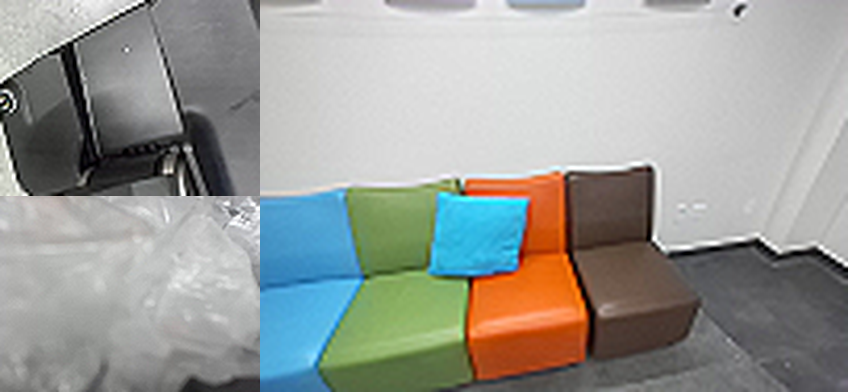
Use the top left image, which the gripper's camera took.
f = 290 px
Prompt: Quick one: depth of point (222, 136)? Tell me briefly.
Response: 0.439 m or so.

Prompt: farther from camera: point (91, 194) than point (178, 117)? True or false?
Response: False

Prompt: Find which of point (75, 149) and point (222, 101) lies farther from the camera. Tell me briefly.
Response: Point (75, 149), it's more distant.

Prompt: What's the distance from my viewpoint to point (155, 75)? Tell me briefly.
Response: Point (155, 75) sits about 0.523 m away.

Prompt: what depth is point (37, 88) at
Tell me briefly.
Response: Roughly 0.592 m.

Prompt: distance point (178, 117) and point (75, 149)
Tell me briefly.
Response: I'd say 0.204 m.

